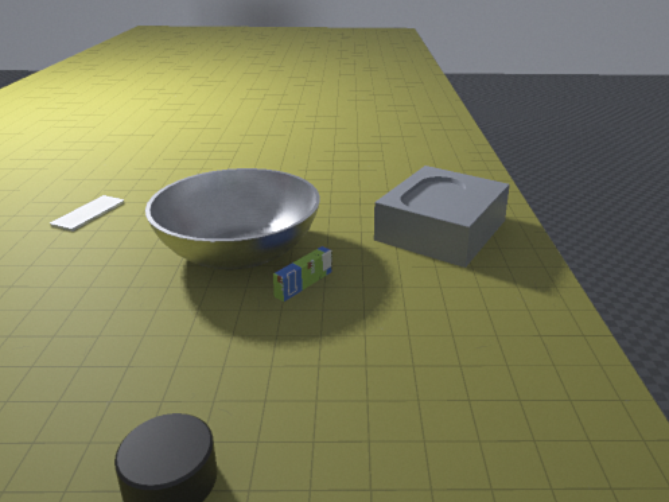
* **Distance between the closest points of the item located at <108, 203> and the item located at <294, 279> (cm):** 21.3
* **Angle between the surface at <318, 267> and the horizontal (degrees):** 89
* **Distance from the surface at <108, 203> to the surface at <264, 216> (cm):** 15.8
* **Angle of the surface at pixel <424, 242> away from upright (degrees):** 0
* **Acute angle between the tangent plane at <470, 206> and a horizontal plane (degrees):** 0
